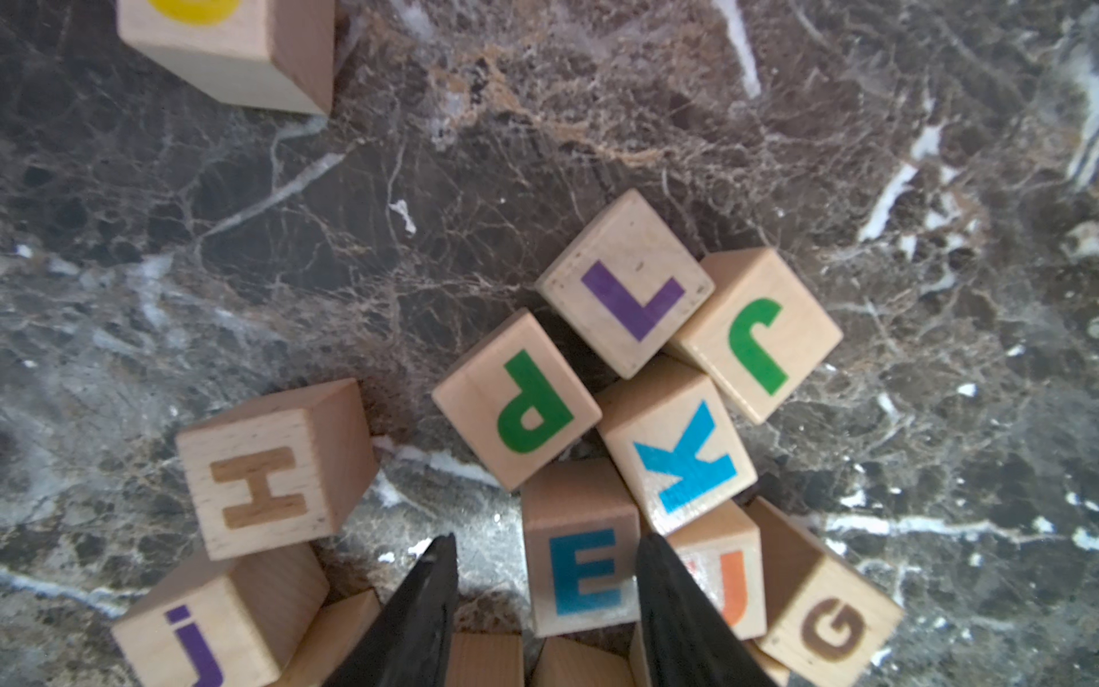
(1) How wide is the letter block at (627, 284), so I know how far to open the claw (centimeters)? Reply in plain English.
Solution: Roughly 3.0 centimetres.
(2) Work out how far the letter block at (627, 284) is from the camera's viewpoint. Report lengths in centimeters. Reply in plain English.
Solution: Its depth is about 8.7 centimetres.
